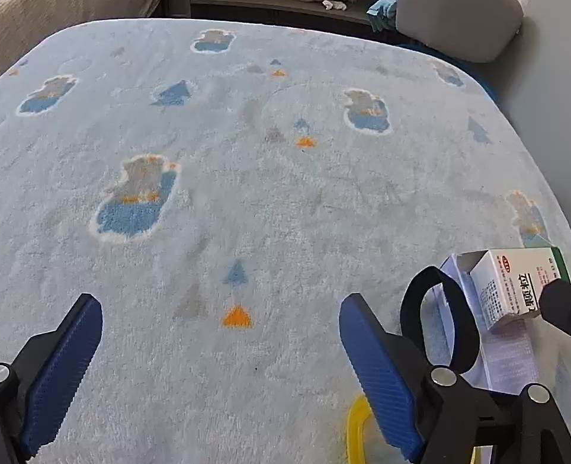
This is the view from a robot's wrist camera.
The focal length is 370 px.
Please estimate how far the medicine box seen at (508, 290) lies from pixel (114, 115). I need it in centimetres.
Approximately 33.8 cm.
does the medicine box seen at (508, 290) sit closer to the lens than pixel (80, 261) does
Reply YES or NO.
YES.
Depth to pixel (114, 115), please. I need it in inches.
Approximately 11.9 in.
